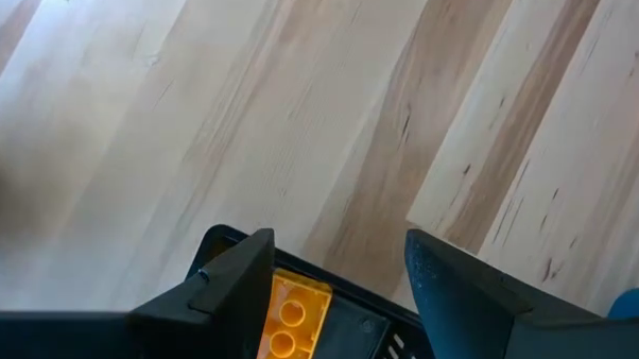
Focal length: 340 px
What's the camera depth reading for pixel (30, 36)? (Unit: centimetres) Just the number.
22.0
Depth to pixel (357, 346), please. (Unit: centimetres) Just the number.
18.8
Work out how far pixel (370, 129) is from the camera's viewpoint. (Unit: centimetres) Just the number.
20.1
